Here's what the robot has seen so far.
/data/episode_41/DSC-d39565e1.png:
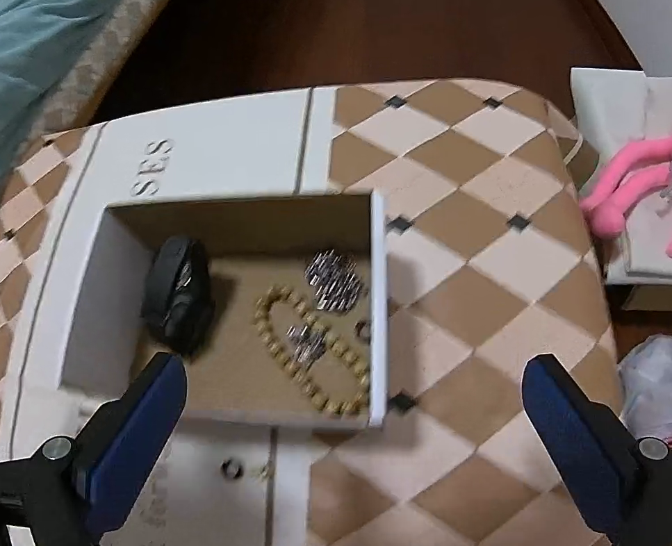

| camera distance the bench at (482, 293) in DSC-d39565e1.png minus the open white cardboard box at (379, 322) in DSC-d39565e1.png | 7.0 centimeters |
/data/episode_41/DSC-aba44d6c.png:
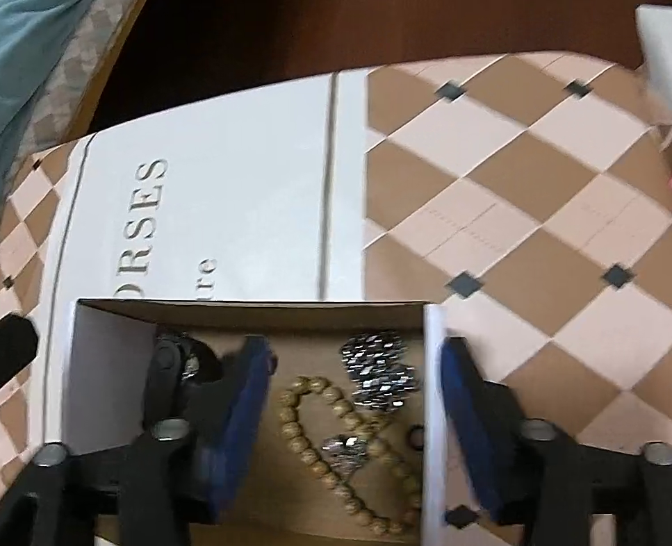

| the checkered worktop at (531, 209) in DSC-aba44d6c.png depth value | 21.0 centimeters |
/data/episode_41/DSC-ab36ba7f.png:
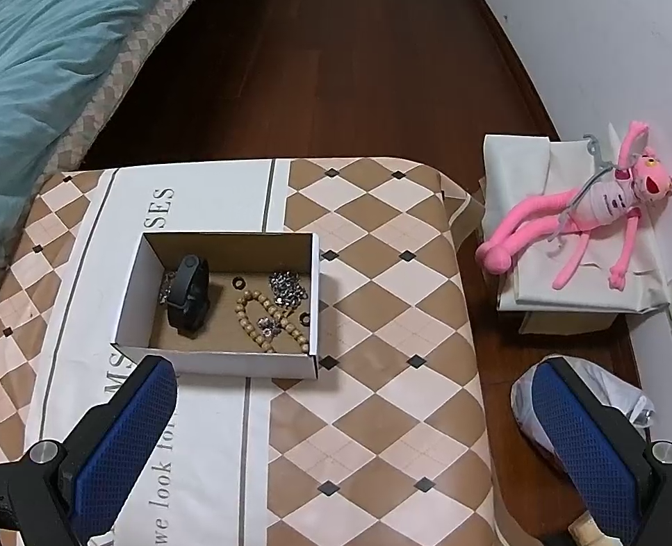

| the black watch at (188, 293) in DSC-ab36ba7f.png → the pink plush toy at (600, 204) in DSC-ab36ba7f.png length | 74.8 centimeters |
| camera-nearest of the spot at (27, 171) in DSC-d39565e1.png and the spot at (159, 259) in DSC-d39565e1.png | the spot at (159, 259) in DSC-d39565e1.png |
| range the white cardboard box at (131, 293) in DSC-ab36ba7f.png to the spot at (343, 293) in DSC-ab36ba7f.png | 21.1 centimeters |
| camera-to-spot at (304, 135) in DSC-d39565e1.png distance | 33.8 centimeters |
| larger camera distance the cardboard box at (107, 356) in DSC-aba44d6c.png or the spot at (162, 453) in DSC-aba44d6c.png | the cardboard box at (107, 356) in DSC-aba44d6c.png |
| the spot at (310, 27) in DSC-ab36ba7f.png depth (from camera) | 154.2 centimeters |
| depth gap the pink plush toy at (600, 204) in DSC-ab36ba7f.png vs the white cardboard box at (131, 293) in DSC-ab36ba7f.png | 34.5 centimeters |
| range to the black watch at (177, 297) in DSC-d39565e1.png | 25.2 centimeters |
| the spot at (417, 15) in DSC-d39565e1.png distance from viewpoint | 108.4 centimeters |
